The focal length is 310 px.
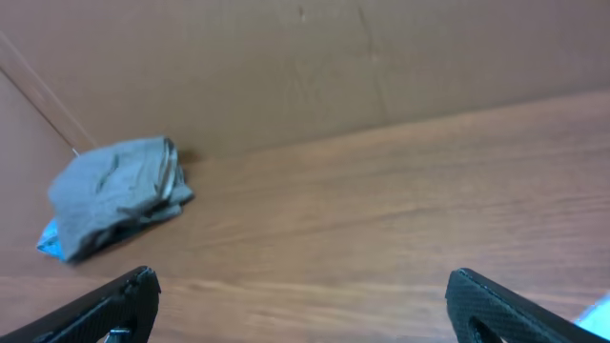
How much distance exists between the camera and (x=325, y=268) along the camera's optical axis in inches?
14.66

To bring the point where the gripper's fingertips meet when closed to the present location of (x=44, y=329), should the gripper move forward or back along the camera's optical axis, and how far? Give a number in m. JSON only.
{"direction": "back", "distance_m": 0.037}

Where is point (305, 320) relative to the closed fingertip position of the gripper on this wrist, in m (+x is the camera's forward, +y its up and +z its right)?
(0.227, -0.122, 0.004)

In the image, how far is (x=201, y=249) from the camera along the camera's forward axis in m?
0.489

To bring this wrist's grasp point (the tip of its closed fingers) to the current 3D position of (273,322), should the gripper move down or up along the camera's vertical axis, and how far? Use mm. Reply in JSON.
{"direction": "down", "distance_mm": 130}

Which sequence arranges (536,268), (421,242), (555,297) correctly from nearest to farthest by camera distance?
(555,297) < (536,268) < (421,242)

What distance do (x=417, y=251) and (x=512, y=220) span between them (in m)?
0.108

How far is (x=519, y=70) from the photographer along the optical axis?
0.514 m

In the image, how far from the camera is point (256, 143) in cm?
74.2

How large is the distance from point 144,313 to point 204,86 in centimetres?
66.3

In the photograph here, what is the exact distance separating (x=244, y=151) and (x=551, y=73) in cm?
62.3

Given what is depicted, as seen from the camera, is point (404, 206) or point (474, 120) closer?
point (404, 206)

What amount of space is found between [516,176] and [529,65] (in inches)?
9.34

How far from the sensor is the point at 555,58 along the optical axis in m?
0.491

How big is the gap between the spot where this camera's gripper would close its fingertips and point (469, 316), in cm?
4.7

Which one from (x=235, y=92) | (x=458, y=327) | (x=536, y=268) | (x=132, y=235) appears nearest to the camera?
(x=458, y=327)

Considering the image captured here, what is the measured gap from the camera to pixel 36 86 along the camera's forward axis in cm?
82.4

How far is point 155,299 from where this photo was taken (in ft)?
0.310

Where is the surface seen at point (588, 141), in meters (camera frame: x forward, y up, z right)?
(0.400, 0.037, 0.373)

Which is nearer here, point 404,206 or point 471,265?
point 471,265

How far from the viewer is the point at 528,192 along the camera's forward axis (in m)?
0.363

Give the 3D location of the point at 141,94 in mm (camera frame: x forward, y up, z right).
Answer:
(747, 183, -391)

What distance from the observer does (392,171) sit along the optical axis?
0.490 metres

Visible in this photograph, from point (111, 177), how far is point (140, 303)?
2.069 feet

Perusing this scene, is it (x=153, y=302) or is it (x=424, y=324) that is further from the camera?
(x=424, y=324)

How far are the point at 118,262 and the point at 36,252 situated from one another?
31.4 cm

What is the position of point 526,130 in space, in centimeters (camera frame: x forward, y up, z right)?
(46.3, 6.1, 33.9)
